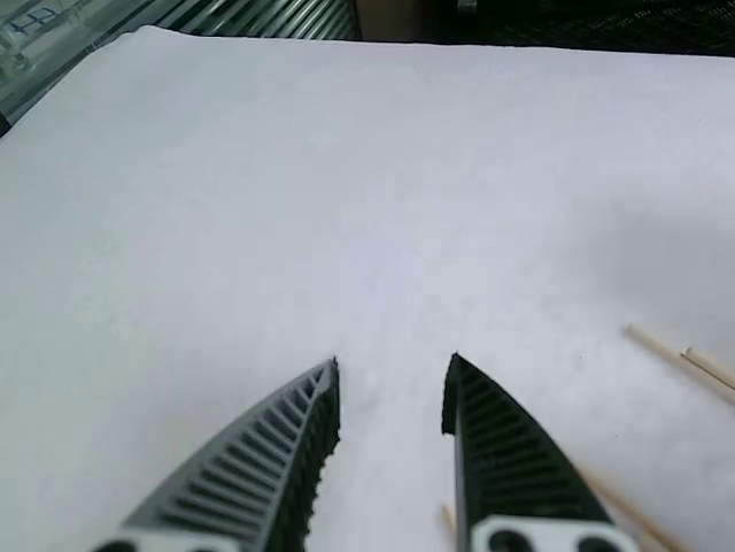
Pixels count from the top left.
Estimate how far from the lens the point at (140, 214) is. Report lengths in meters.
approximately 0.391 m
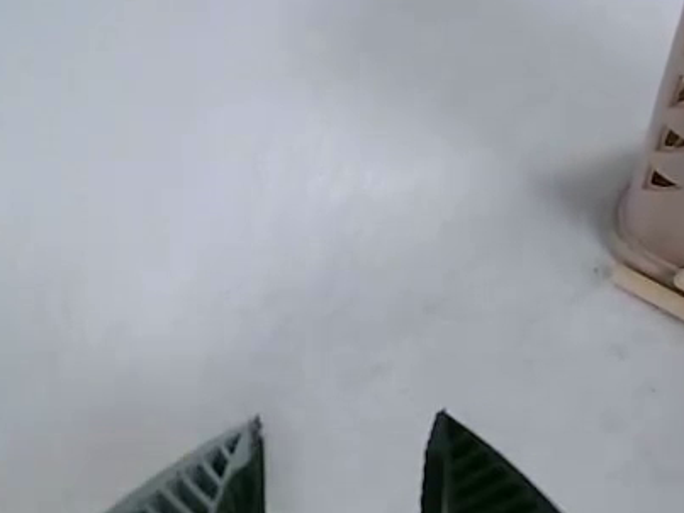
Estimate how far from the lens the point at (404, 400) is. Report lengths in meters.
approximately 0.223 m
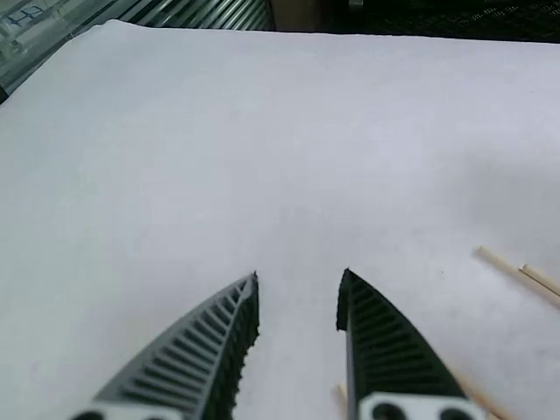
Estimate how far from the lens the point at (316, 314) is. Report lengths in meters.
approximately 0.254 m
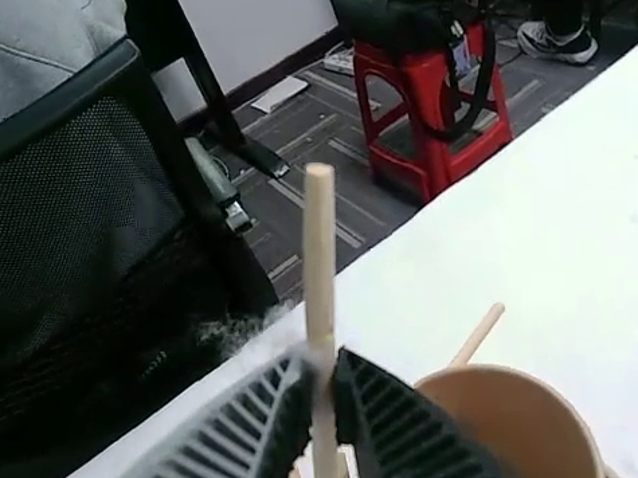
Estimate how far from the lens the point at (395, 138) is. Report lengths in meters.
approximately 1.811 m
